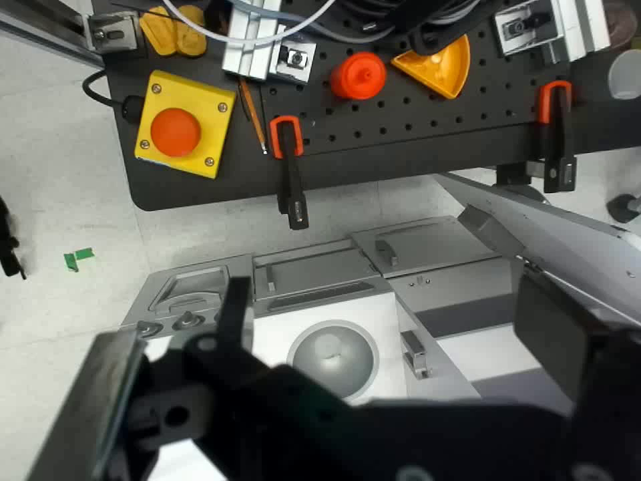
Question: Could you work out the distance between pixel (524, 53) and pixel (242, 236)? I need it in meters. Answer in JSON.
Answer: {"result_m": 0.904}

Question: Distance of pixel (565, 101) from the lens? I need it in meters. Answer in JSON.
Answer: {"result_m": 0.489}

Question: What's the camera's distance to pixel (393, 349)? I need it in meters. Answer in JSON.
Answer: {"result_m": 0.923}

Question: How far does pixel (620, 412) lie from the point of view of this shot? I need it in meters. Answer in JSON.
Answer: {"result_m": 0.087}

Question: Guess how far pixel (524, 53) is from the lens. I need it in meters. Answer in JSON.
Answer: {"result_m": 0.490}

Question: the depth at pixel (400, 373)? I need it in meters. Answer in JSON.
Answer: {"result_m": 0.937}

